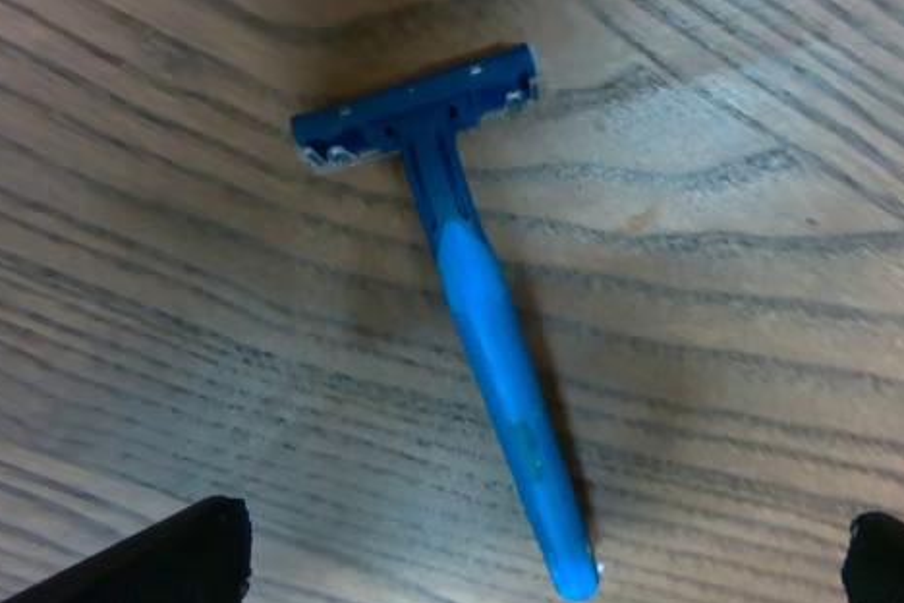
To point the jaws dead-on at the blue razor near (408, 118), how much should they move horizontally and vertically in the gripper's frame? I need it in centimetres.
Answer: 2.1cm left, then 5.6cm up
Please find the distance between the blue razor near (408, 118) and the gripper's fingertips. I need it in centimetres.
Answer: 6.9cm
